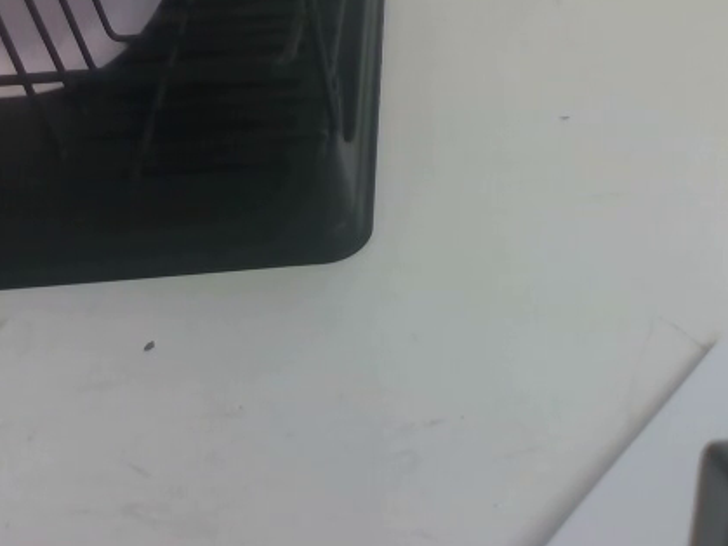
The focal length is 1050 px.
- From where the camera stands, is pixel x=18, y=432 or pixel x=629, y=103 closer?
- Pixel x=18, y=432 is closest.
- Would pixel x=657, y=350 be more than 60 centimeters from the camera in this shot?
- no
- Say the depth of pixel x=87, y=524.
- The camera is 29.0 centimeters from pixel x=87, y=524.
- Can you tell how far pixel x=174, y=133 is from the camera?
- About 40.3 centimeters.
